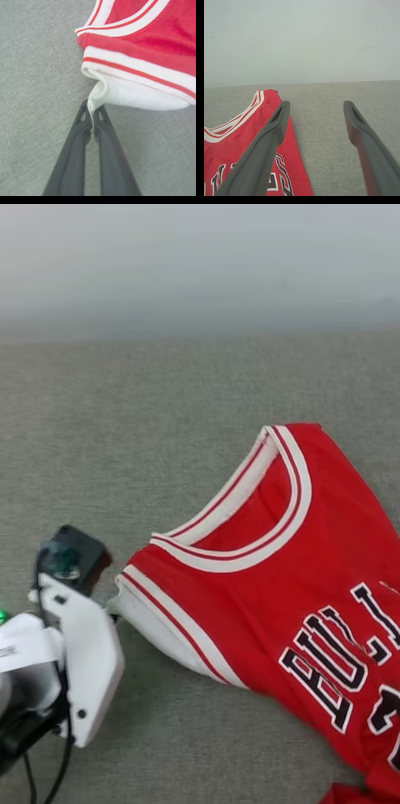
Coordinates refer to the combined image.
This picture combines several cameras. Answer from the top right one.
**Question:** Could you figure out which of the spot at (262, 179) and the spot at (243, 124) is farther away?
**Answer:** spot at (243, 124)

**Question:** Which is farther out, the spot at (239, 71) or the spot at (363, 126)?
**Answer:** spot at (239, 71)

**Question:** Check whether the distance from the camera to the spot at (290, 185) is below 8 cm. (Y/N)
**Answer:** N

**Question:** Tell me by how much the spot at (390, 15) is farther from the camera than the spot at (371, 174). [centimetres] Number only.
**Answer:** 36.5

